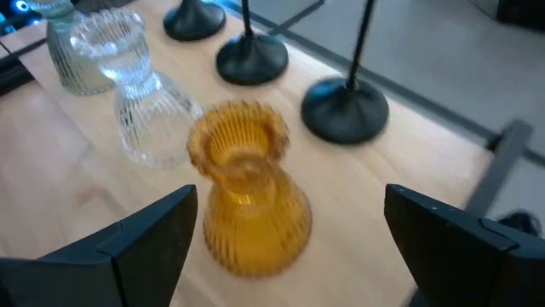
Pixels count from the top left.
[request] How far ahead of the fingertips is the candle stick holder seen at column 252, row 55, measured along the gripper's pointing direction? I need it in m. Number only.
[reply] 0.160
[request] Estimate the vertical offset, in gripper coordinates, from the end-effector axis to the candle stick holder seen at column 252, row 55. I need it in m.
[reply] 0.050 up
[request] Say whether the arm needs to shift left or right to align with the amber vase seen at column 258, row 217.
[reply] left
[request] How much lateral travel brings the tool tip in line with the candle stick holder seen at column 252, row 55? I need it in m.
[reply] 0.027 to the left
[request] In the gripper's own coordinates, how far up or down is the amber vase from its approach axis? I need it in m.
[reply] 0.025 down
